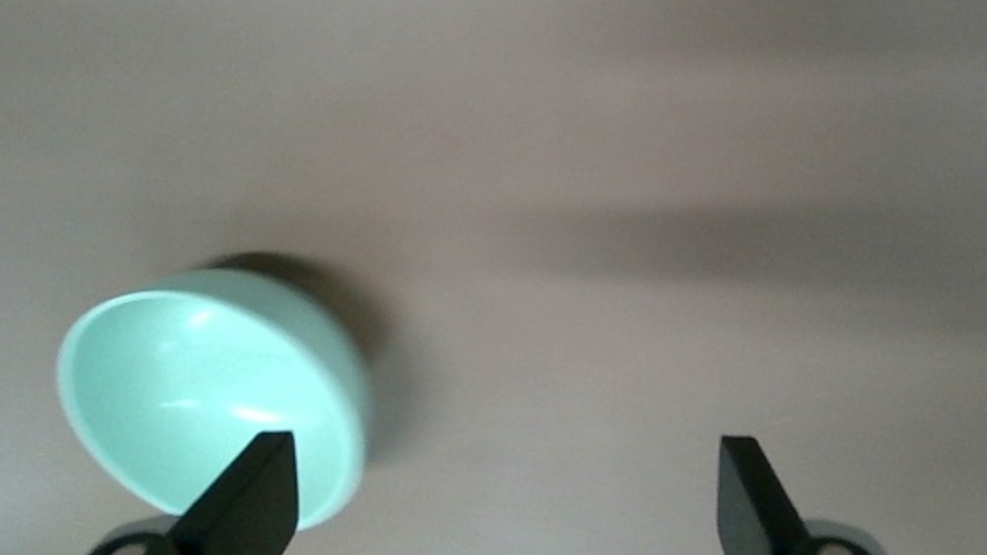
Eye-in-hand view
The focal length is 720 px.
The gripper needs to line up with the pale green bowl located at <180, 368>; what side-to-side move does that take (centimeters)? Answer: left 17.9 cm
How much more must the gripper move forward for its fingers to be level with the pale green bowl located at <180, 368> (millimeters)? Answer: 190 mm
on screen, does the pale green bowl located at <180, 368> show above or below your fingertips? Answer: above
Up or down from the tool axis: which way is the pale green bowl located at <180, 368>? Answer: down
